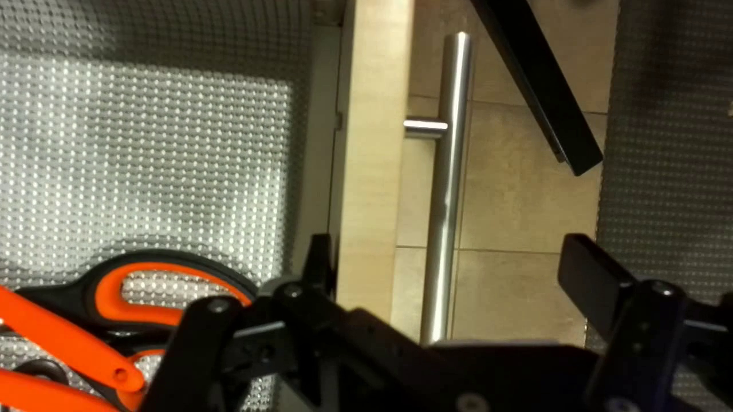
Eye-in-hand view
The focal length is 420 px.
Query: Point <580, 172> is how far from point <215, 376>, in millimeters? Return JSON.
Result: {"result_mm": 1068}
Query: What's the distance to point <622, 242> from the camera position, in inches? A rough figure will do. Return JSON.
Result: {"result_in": 41}
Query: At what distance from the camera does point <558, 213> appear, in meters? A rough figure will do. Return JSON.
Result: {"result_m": 1.05}
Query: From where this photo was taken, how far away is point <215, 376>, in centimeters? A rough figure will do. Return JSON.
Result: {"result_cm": 9}
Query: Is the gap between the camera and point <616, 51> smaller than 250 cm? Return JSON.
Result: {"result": true}
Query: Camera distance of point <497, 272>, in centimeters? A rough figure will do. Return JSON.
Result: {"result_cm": 104}
